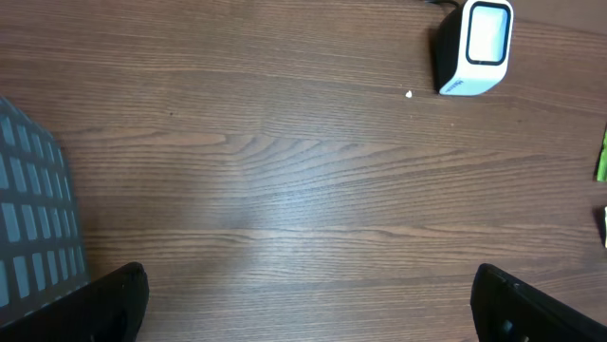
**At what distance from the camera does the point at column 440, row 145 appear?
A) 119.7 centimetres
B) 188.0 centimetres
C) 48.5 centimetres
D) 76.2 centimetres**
C

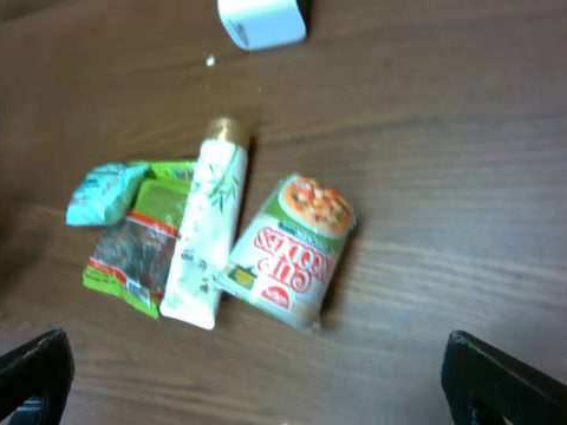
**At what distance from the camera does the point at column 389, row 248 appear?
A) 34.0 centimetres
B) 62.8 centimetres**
A

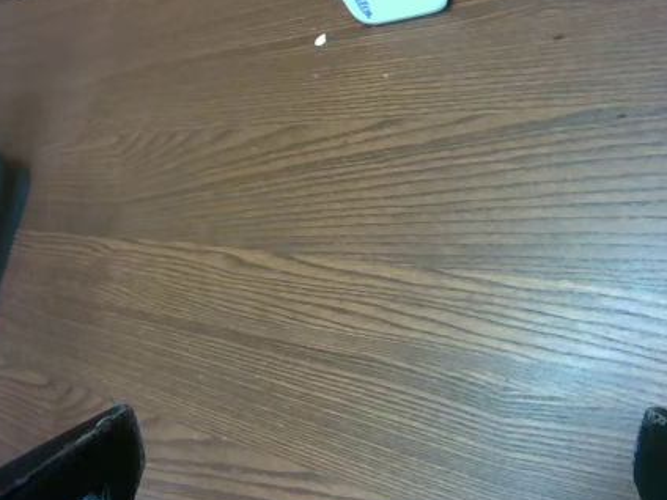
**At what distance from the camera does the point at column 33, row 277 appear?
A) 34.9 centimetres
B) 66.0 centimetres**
B

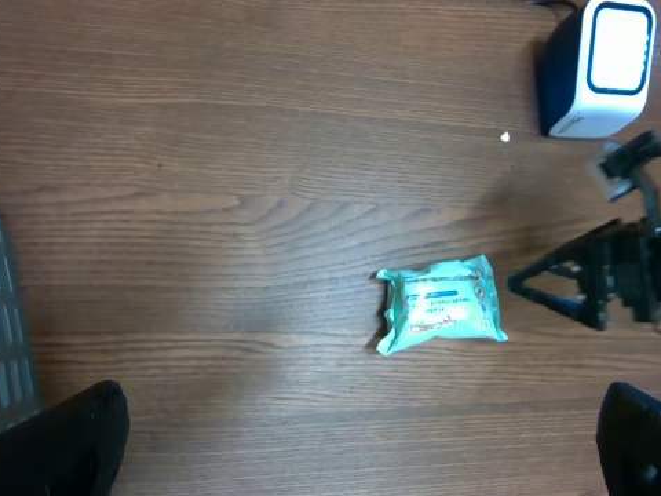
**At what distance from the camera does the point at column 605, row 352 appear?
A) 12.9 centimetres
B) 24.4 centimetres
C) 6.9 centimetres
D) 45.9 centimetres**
D

